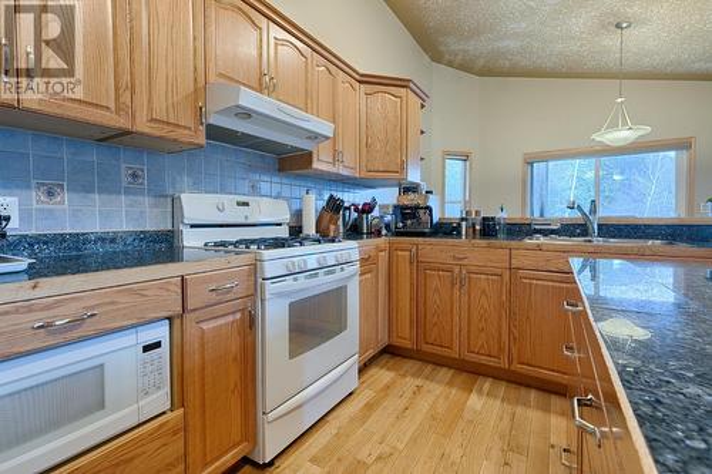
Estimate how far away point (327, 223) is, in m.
2.539
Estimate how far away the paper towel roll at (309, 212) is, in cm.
235.4
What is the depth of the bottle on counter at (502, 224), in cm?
274.6
